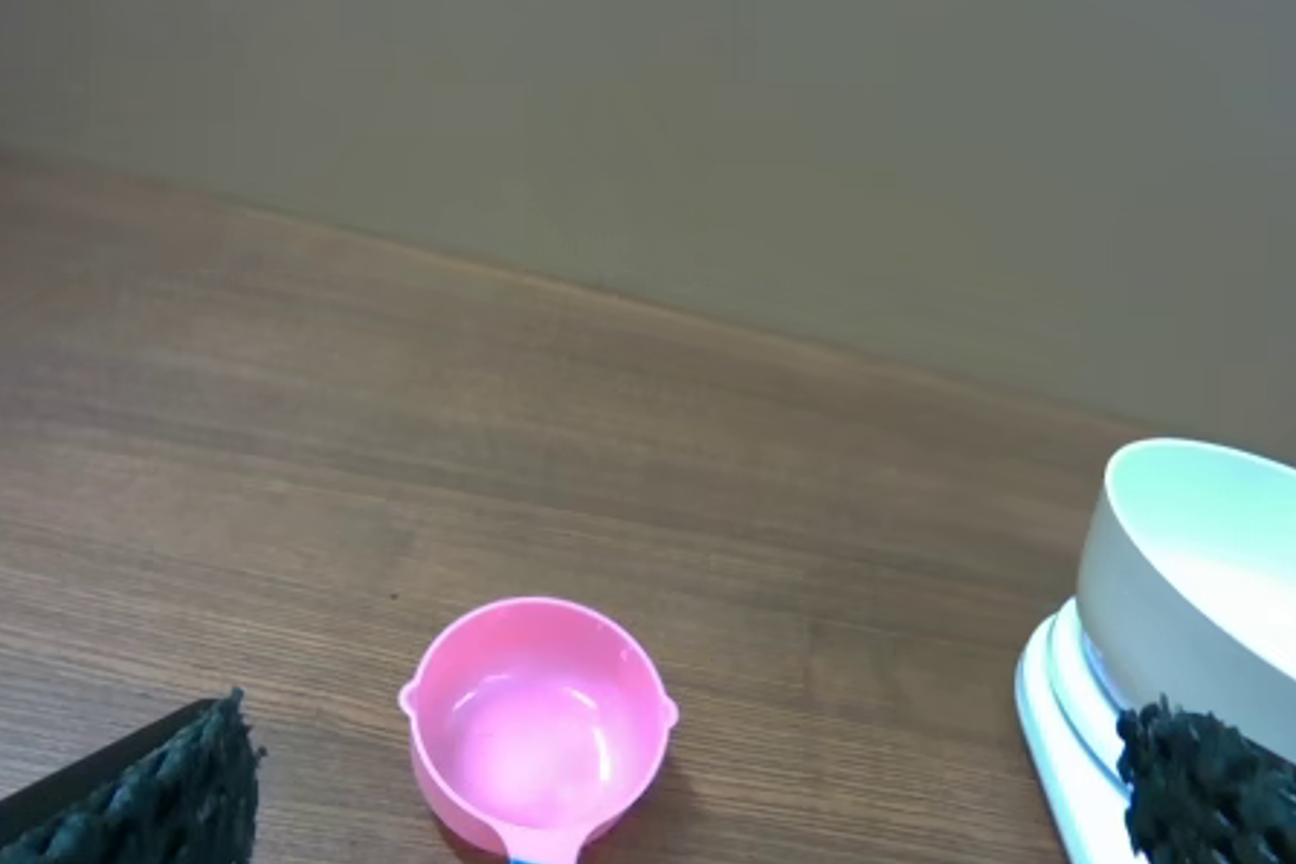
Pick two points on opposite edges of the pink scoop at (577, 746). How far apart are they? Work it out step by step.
Physical span ≈ 7.1 cm
Opposite edges: (443, 818), (668, 698)
Apparent span = √((668 − 443)² + (818 − 698)²) = 255 px
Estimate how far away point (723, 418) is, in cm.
51.7
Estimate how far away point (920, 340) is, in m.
0.637
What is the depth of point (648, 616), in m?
0.366
